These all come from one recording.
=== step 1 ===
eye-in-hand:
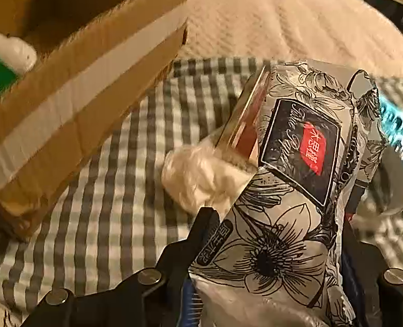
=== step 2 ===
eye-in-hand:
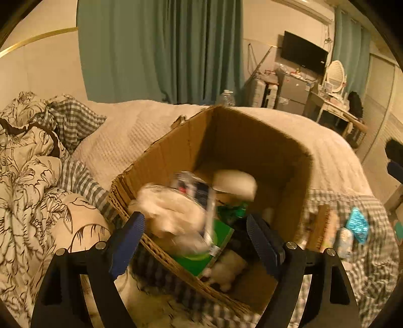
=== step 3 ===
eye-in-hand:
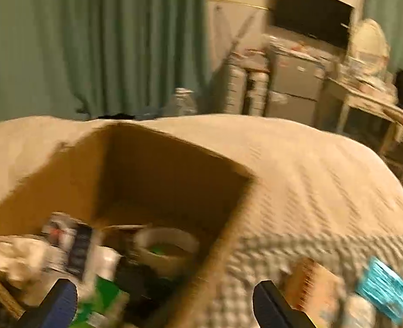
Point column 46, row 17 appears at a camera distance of 117.5 cm.
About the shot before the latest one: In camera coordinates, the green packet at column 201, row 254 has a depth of 18.0 cm.
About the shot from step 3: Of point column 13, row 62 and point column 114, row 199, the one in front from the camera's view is point column 114, row 199.
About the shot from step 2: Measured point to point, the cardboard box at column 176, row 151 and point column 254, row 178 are 19.8 cm apart.
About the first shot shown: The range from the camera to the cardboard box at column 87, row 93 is 20.7 cm.
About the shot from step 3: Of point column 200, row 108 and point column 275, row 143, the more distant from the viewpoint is point column 200, row 108.
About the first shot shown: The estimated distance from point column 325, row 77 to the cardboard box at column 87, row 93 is 15.7 cm.
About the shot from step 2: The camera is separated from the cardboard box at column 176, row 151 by 26.8 cm.
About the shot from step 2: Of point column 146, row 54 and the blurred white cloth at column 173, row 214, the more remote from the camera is point column 146, row 54.
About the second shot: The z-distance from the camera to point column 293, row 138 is 23.4 cm.
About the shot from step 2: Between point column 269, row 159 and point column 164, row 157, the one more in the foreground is point column 164, row 157.
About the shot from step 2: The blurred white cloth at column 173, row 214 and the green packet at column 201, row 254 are 6.8 cm apart.
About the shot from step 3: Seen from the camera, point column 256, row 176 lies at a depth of 31.0 cm.
